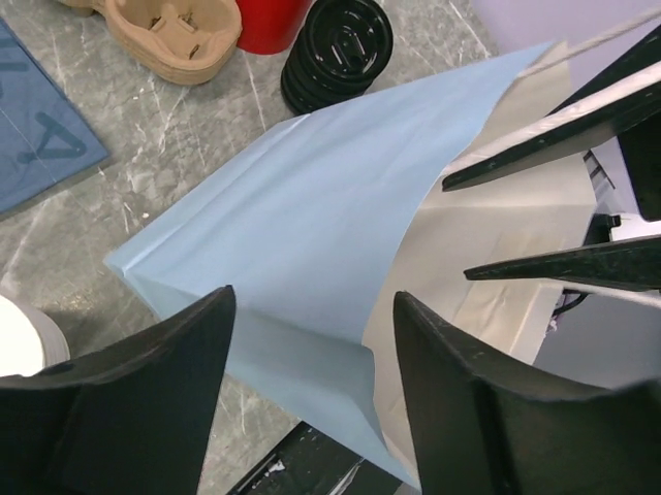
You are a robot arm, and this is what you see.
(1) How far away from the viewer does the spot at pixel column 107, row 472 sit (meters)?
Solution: 0.070 m
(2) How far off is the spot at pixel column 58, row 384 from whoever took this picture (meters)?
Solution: 0.061 m
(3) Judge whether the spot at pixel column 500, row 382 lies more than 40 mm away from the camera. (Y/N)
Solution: Y
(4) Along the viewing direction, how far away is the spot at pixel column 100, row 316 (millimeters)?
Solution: 354 mm
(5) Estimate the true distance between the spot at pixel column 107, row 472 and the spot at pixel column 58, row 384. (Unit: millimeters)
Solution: 21 mm
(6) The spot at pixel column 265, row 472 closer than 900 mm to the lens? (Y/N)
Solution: Y
